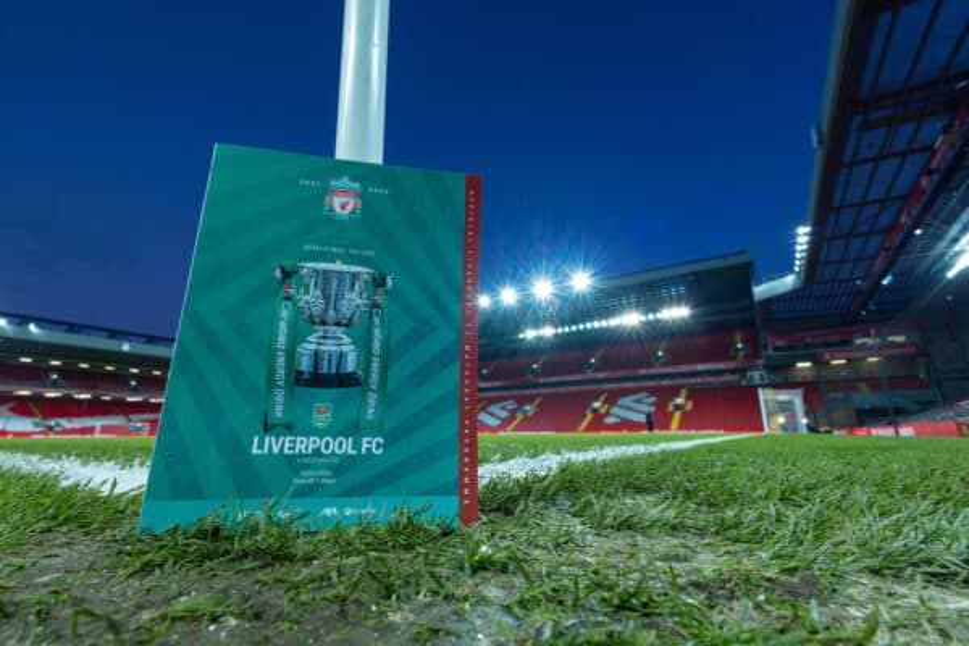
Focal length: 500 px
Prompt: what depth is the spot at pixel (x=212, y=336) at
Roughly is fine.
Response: 30 cm.

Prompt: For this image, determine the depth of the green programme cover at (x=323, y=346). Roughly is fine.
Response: 31 cm.

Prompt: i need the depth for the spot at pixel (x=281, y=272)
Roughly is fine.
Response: 31 cm.

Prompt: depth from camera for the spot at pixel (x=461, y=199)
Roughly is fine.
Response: 34 cm.

